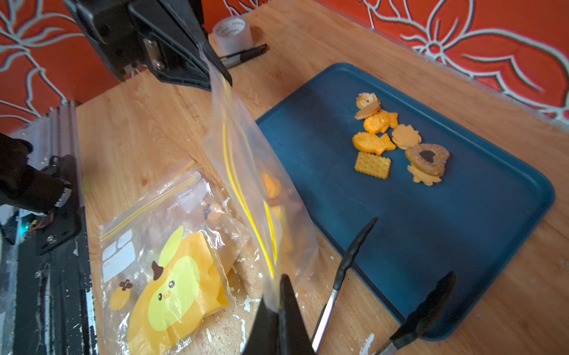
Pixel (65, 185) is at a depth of 15 inches.
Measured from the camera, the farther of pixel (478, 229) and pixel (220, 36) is pixel (220, 36).
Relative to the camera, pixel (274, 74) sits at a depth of 18 inches.
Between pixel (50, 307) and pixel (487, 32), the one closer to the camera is pixel (50, 307).
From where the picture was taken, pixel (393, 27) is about 18 inches away.
